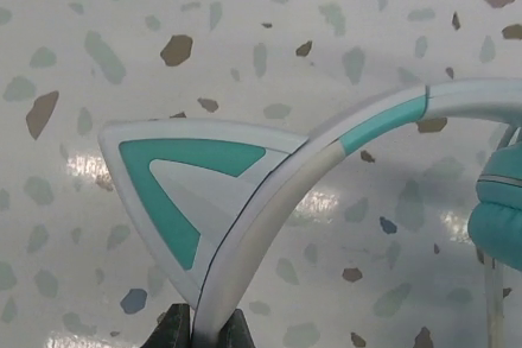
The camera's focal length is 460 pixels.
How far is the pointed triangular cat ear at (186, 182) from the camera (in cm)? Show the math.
Real span ≈ 4.0 cm
Endpoints: (104, 129), (237, 216)
Apparent span = √((237 − 104)² + (216 − 129)²) = 159 px
Depth = focal length × real span / apparent span = 460 × 4.0 / 159 = 11.6 cm
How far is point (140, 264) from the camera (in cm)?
24.8
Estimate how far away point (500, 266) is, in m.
0.244
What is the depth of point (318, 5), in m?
0.242
